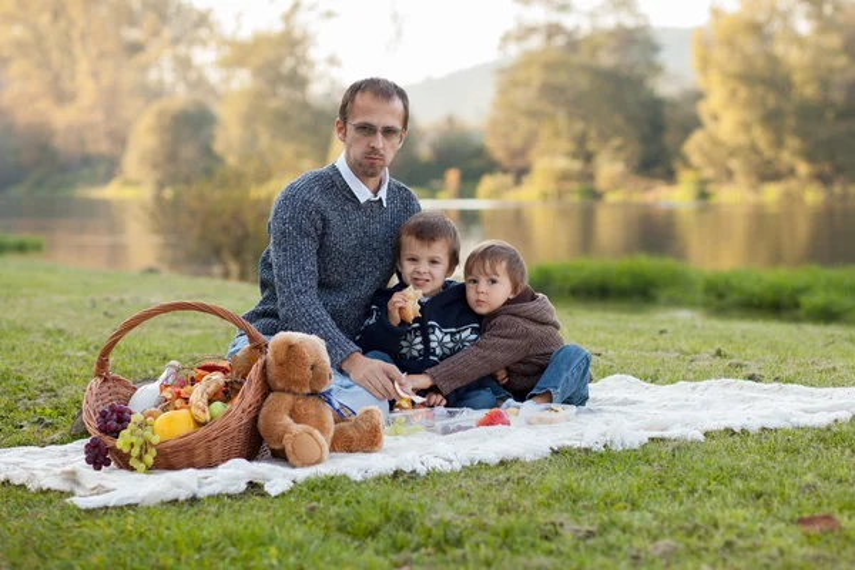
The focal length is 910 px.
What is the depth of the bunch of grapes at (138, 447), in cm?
329.5
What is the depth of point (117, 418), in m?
3.36
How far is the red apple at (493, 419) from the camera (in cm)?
394.5
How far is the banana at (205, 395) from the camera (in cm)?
348.5
